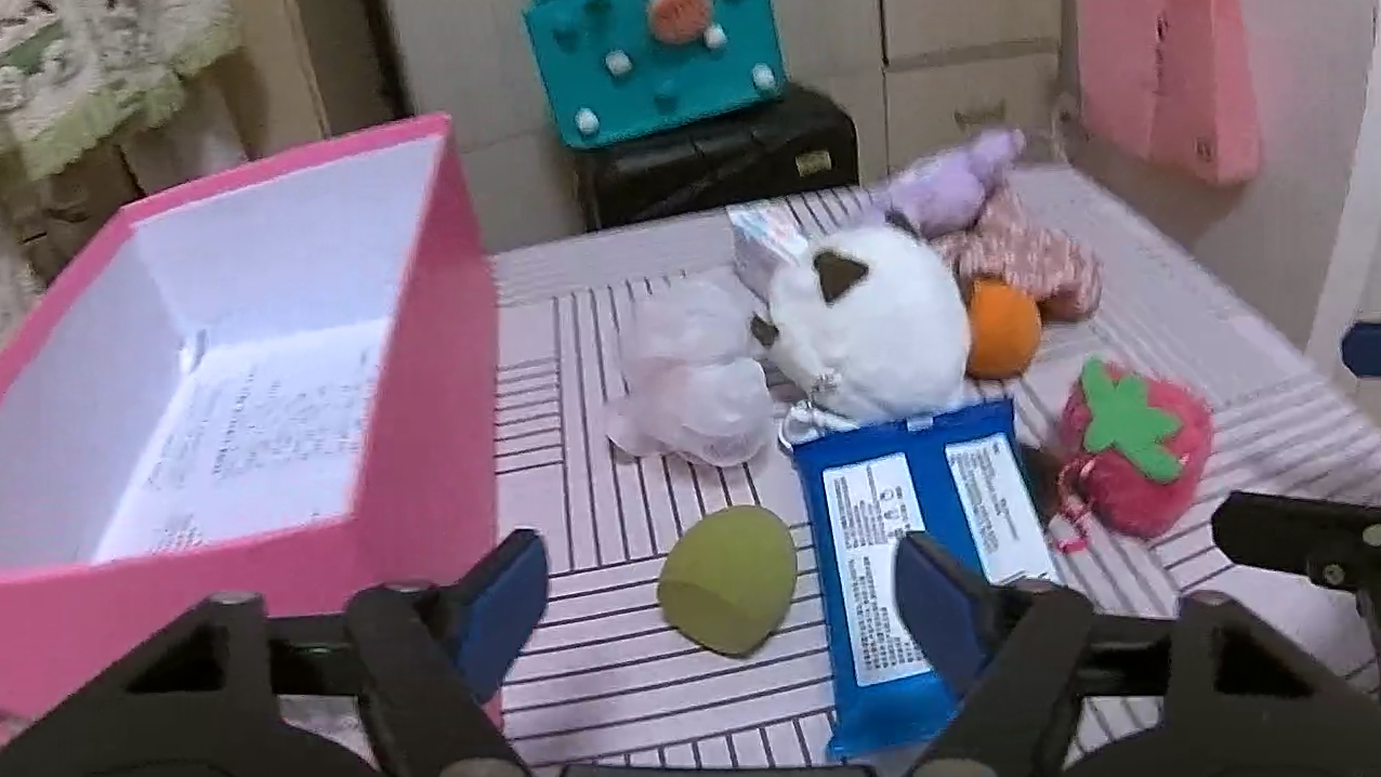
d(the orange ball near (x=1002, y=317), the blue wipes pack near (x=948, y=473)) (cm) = 8.6
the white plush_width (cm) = 7.9
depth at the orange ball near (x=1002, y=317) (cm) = 32.3
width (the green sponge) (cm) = 3.9
